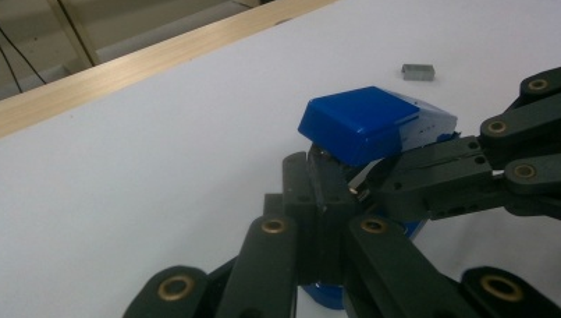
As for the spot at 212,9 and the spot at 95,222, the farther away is the spot at 212,9.
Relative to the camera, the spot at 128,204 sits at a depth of 17cm.
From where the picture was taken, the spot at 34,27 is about 101cm away.
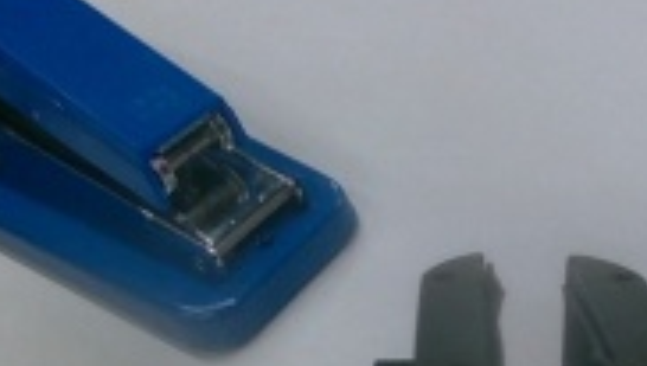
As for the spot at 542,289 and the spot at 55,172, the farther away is the spot at 55,172.
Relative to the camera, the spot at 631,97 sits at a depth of 20cm.
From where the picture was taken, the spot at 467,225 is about 18cm away.
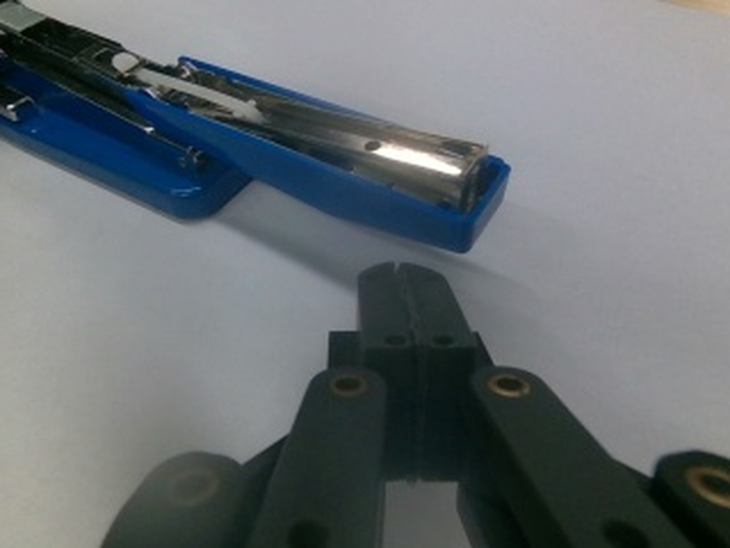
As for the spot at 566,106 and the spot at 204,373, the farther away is the spot at 566,106.
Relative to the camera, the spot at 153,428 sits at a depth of 12cm.
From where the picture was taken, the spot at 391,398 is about 8cm away.
